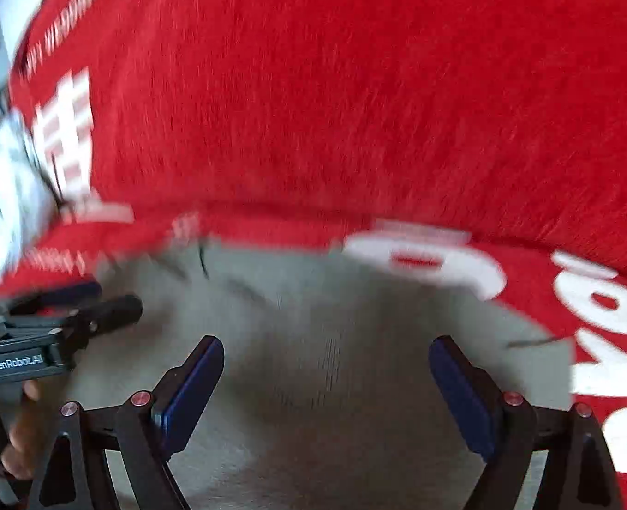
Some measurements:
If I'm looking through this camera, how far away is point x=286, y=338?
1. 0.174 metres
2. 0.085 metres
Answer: 1
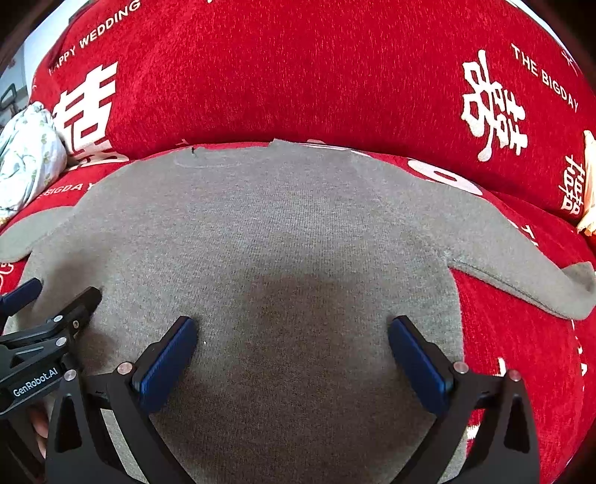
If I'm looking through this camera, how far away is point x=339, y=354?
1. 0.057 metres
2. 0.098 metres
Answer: 2
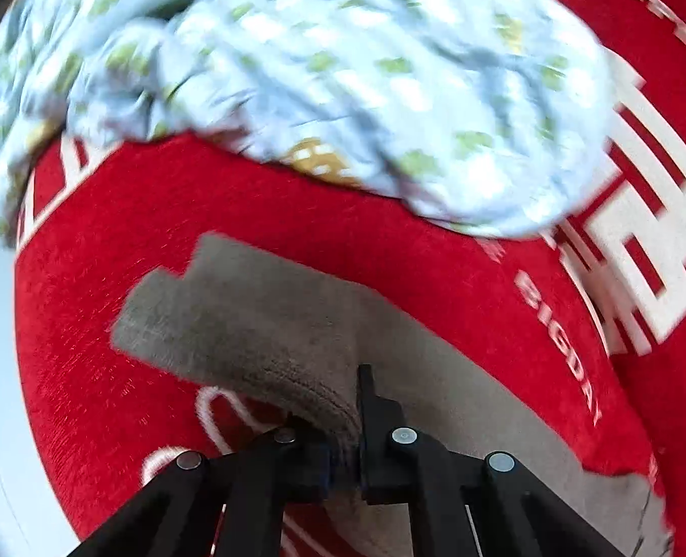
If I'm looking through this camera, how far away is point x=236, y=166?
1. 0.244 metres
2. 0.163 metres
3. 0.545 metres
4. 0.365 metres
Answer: 2
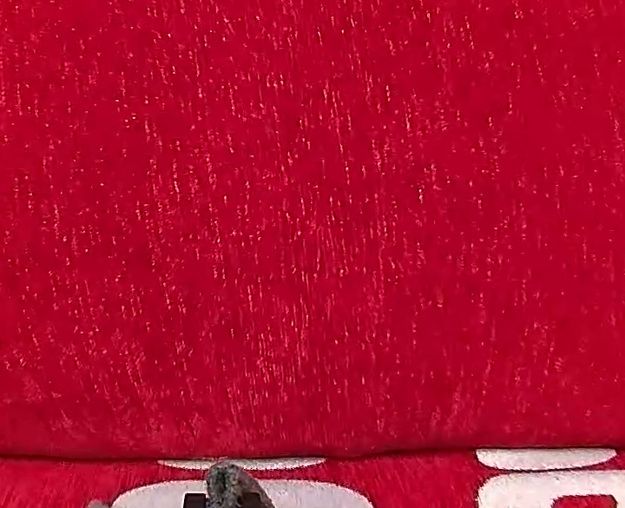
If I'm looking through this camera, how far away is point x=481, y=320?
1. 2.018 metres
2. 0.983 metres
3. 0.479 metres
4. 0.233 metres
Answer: 4
